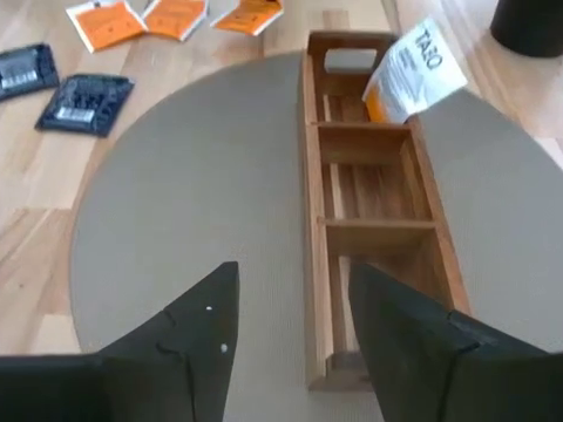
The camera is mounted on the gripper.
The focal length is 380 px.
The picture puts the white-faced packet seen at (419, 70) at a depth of 0.266 meters.
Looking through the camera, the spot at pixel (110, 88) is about 0.341 meters away.
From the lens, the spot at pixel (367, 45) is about 0.292 meters away.
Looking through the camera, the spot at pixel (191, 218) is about 0.274 meters away.
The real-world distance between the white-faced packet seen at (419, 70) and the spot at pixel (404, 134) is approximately 0.045 meters.
